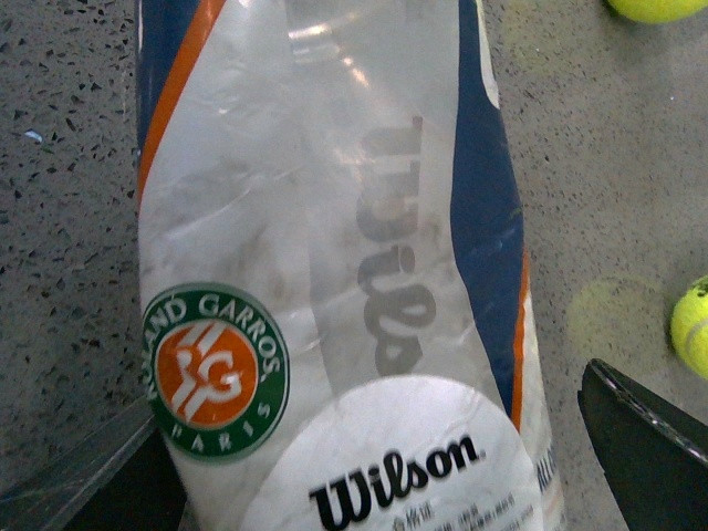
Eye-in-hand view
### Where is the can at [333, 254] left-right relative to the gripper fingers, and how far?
Left 1.1 cm

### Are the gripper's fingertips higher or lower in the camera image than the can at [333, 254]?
Lower

